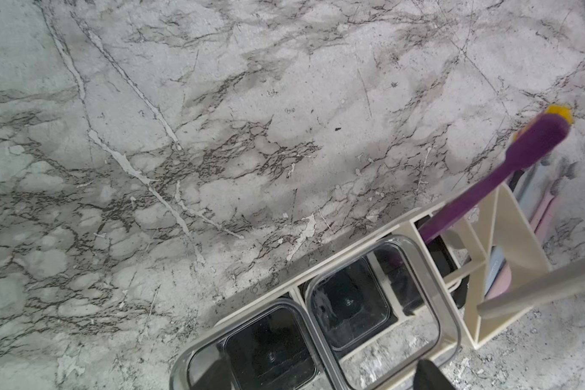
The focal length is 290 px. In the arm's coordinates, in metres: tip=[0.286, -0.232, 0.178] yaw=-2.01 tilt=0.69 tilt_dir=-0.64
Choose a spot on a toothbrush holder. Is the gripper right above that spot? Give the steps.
Toothbrush holder: at (515, 256)
Going straight down, the gripper lands at: (297, 331)
Error right in the image ≈ 0.150 m
Error up in the image ≈ 0.042 m
Image right, in the arm's axes = (cos(yaw), sin(yaw)) = (cos(-2.01), sin(-2.01)) = (-0.425, -0.905)
Image up, in the arm's axes = (-sin(yaw), cos(yaw)) = (0.905, -0.425)
Move = error right × image right + error up × image up = 0.150 × (-0.425, -0.905) + 0.042 × (0.905, -0.425) = (-0.026, -0.154) m
New position = tip + move = (0.286, -0.232) + (-0.026, -0.154) = (0.260, -0.386) m
Length of the move = √((-0.026)² + (-0.154)²) = 0.156 m
Lined up (within 0.02 m)? 0.156 ≥ 0.02, so no
